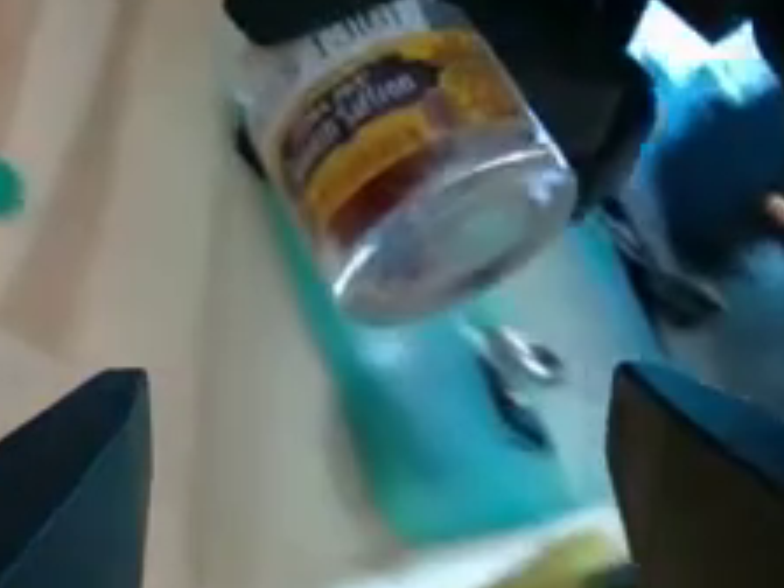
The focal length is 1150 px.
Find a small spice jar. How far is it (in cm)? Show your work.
Position in the image: (418, 169)
Edges: (340, 27), (482, 288)
Size in the image = sqrt((482 - 340)**2 + (288 - 27)**2) = 297 px
Actual size ~ 4.6 cm
Distance = focal length * actual size / size in the image = 1150 * 4.6 / 297 = 17.8 cm
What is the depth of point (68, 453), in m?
0.086
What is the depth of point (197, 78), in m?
0.495
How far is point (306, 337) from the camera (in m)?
0.469
